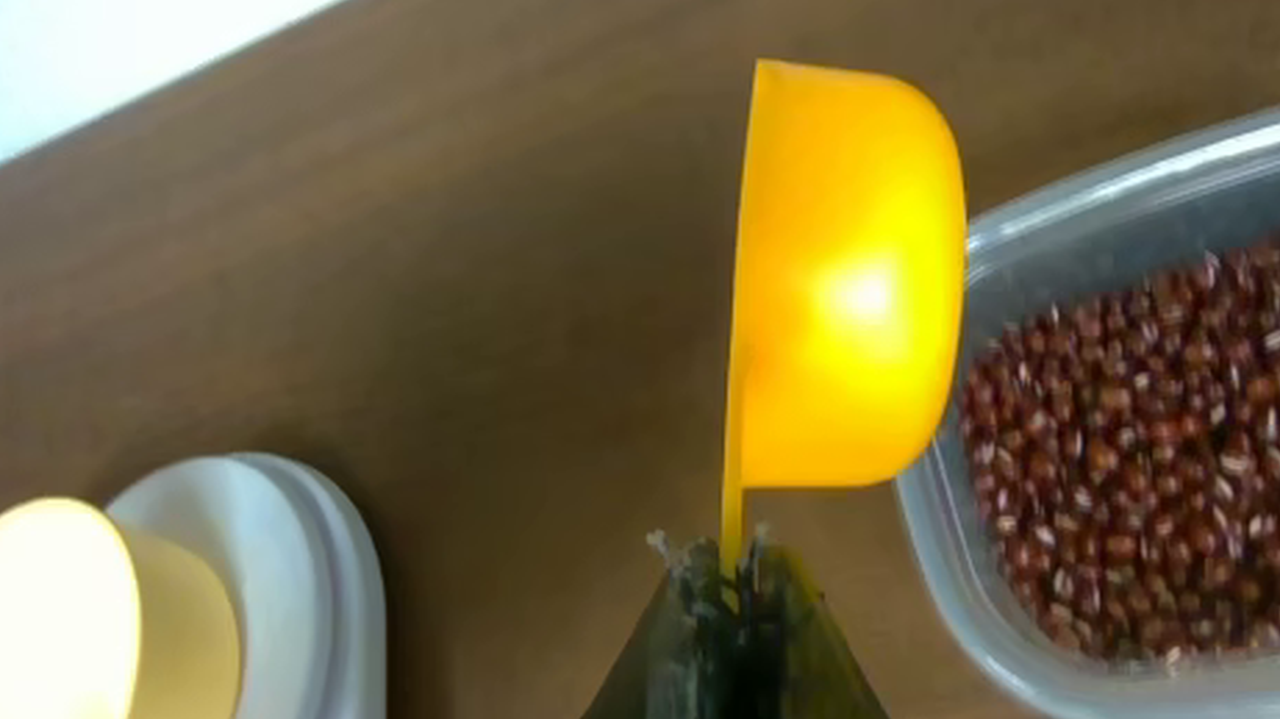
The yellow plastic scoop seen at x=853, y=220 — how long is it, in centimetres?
5.4
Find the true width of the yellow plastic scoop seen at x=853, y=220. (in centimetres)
2.8
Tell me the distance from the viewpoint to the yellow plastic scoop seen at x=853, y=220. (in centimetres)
11.0
